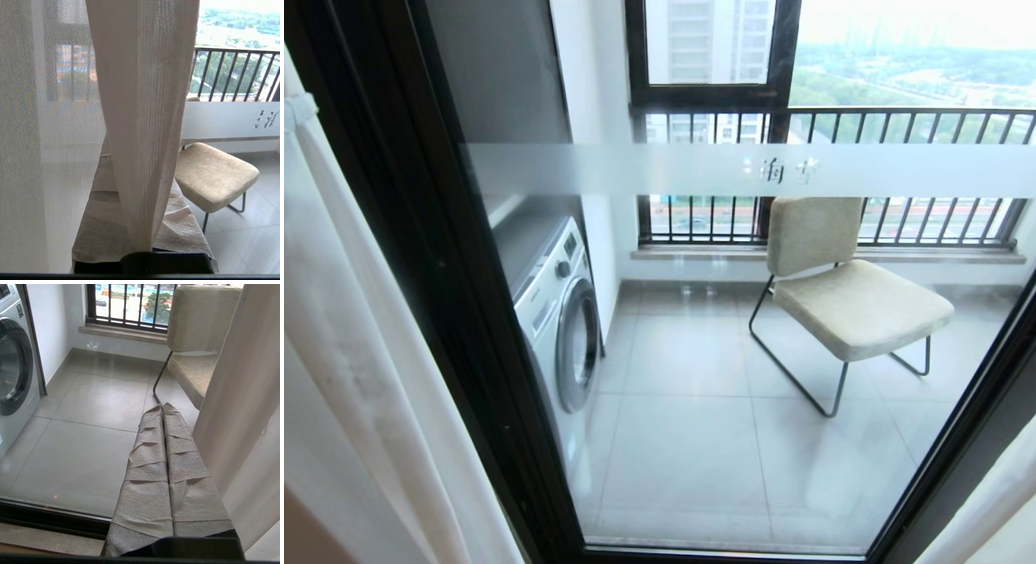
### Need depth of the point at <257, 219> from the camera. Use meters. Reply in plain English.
Approximately 2.00 m.

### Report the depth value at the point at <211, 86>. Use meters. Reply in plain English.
Close to 2.24 m.

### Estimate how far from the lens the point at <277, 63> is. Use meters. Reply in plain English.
About 2.38 m from the camera.

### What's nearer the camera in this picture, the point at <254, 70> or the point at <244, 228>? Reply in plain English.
The point at <244, 228>.

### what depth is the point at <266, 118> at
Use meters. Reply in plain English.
About 0.51 m from the camera.

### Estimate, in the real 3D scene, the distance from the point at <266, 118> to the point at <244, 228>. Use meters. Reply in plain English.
Best guess: 1.63 m.

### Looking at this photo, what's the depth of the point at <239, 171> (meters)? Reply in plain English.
The point at <239, 171> sits about 1.78 m away.

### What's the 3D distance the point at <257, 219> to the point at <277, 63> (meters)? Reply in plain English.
I get 1.35 m.

